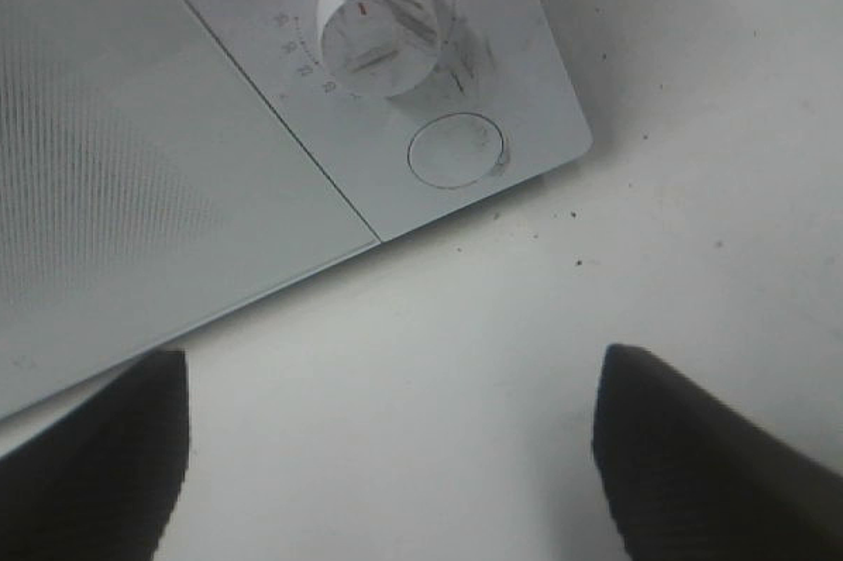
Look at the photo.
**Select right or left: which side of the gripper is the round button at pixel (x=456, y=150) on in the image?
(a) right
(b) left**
(a) right

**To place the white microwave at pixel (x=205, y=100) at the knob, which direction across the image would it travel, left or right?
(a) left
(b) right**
(b) right

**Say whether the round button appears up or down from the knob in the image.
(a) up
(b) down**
(b) down

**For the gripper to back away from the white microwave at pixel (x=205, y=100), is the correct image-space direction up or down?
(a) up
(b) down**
(b) down

